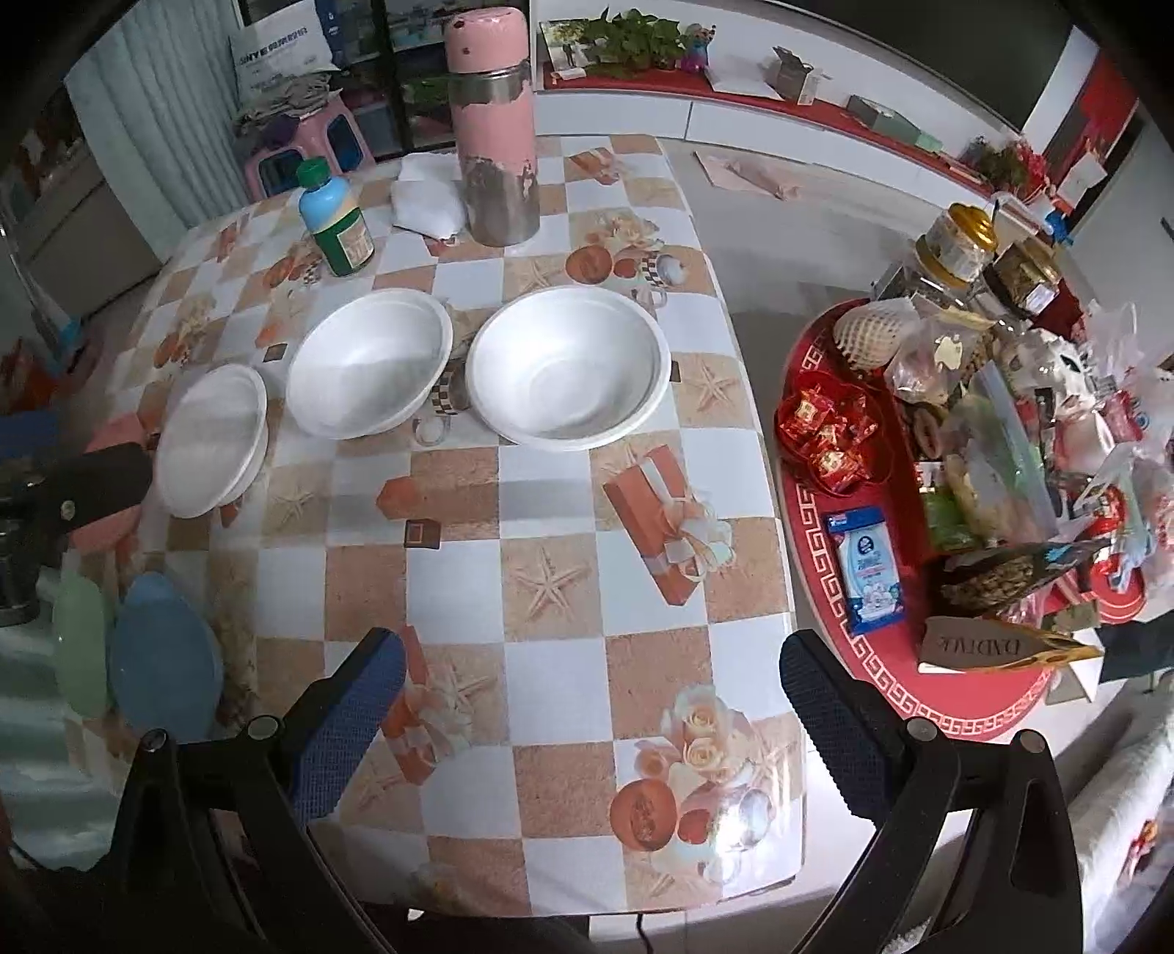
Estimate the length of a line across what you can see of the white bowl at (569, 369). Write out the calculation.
True span ≈ 12.4 cm
Edge pixels: (467, 368), (669, 368)
Apparent span = 669 - 467 = 202 px
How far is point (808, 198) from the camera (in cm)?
124.2
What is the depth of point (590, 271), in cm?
34.8
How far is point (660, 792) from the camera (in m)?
0.22
